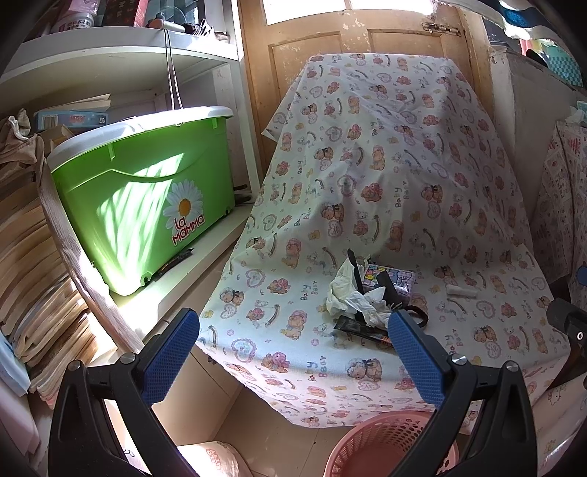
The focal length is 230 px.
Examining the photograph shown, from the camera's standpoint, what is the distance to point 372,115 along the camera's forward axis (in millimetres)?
334

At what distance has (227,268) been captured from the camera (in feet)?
1.23

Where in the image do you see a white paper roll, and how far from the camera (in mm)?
[462, 290], 255 mm

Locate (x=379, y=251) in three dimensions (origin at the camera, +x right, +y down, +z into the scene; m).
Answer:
(0.137, 0.010, 0.333)

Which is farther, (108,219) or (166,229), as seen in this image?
(166,229)

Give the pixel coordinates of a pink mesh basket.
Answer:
(392, 445)

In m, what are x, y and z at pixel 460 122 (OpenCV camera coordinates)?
(0.344, -0.250, 0.313)

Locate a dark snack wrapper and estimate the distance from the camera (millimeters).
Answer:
[357, 326], 246 millimeters

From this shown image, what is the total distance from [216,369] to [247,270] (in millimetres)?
282

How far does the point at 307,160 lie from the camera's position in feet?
1.35

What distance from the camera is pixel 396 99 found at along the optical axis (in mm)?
351

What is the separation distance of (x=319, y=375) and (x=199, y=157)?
0.45 meters

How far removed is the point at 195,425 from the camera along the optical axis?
36.1cm

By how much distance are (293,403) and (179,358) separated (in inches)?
12.78

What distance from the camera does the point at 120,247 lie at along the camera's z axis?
0.28m

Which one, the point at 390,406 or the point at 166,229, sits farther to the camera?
the point at 166,229

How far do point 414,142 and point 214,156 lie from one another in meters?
0.42

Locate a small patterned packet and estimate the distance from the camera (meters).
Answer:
[394,278], 0.277 meters

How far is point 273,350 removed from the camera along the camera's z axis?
24.3 cm

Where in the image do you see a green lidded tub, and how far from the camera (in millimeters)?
(143, 205), 311 millimeters

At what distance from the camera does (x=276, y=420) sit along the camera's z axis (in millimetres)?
482

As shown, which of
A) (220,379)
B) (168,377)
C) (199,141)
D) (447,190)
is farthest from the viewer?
(220,379)
